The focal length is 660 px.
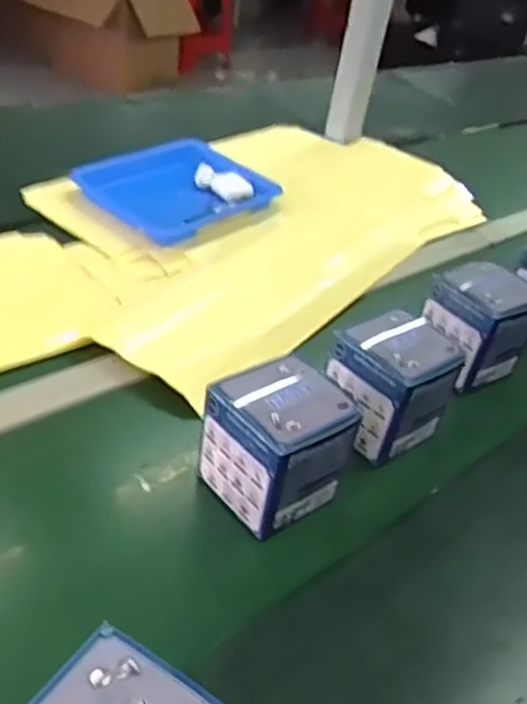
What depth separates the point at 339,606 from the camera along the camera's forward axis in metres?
0.472

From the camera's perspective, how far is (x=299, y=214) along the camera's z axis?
111.0cm

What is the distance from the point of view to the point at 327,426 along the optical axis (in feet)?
1.462

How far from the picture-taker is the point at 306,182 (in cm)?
108.3

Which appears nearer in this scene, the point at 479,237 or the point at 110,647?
the point at 110,647

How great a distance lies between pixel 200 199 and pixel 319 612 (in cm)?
56.8

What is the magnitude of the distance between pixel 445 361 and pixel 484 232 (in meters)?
0.477

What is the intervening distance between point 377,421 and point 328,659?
0.187 metres

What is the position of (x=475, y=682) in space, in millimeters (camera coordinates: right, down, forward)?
(143, 221, 416)

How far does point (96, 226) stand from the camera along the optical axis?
2.555ft

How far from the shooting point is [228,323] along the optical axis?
0.910 metres

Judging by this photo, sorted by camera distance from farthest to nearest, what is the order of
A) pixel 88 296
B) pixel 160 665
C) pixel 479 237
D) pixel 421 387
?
pixel 479 237
pixel 88 296
pixel 421 387
pixel 160 665

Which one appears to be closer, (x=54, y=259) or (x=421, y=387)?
(x=421, y=387)

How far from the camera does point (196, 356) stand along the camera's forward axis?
35.73 inches

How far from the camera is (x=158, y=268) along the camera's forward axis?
744 millimetres

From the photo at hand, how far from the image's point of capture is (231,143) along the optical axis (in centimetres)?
116.9

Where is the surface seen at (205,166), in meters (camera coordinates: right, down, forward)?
(-0.077, -0.242, 0.914)

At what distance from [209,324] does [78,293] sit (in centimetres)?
22.1

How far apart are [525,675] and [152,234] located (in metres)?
0.596

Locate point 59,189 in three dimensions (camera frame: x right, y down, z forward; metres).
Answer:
(-0.234, -0.184, 0.795)

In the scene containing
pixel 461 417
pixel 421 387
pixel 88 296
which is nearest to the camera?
pixel 421 387

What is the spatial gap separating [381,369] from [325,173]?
624mm

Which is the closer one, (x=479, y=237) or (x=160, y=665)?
(x=160, y=665)
